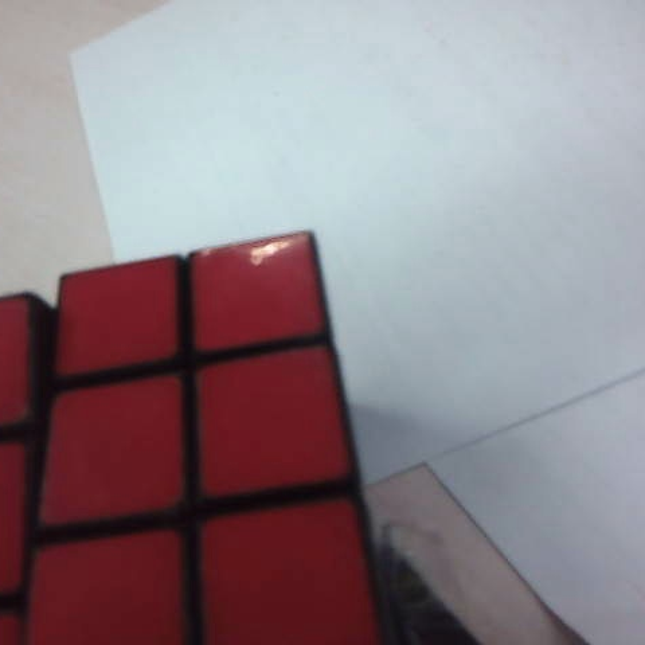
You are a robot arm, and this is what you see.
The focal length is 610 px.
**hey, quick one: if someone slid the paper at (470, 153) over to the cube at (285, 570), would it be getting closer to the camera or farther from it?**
closer

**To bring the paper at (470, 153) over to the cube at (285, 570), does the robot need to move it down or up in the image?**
down

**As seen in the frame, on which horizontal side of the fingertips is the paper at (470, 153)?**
right

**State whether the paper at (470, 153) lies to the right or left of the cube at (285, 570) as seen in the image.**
right

